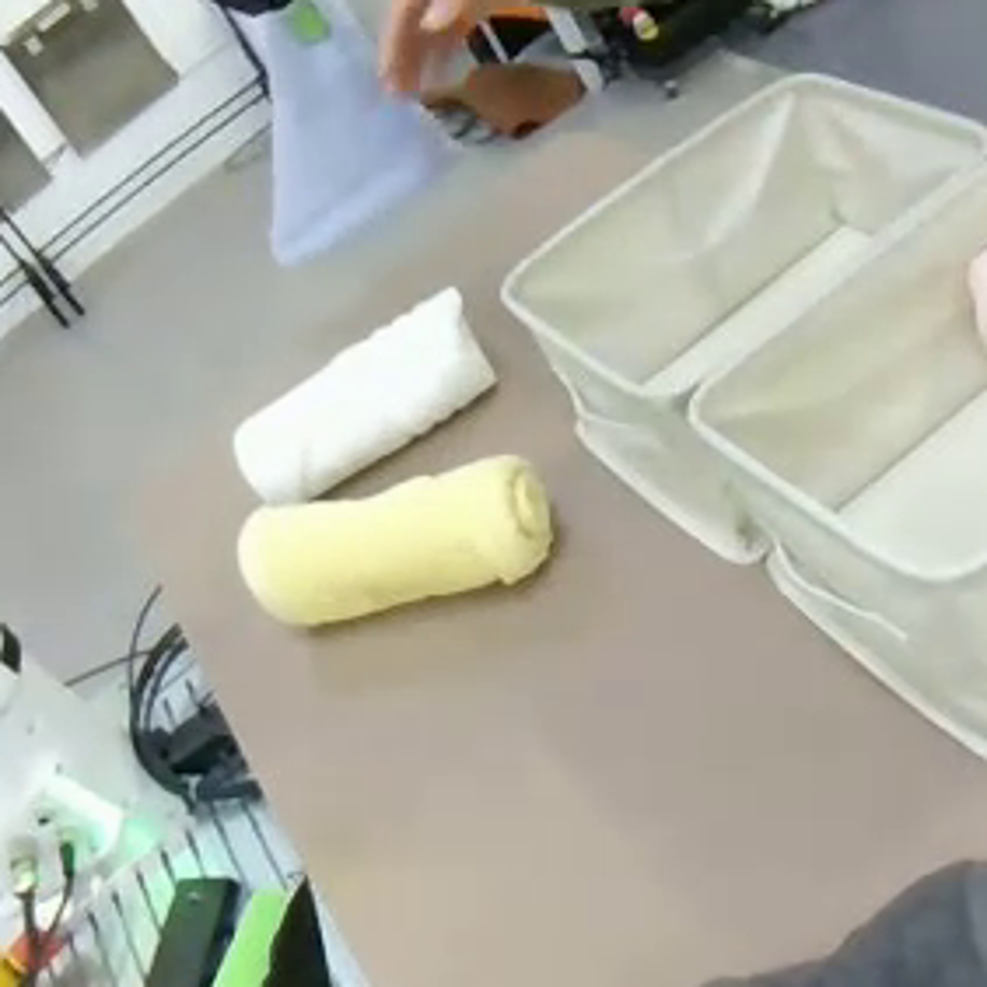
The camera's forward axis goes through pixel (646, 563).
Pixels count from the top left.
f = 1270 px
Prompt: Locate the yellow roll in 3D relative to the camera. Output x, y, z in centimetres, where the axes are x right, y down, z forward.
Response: (-13.5, -2.0, 81.1)

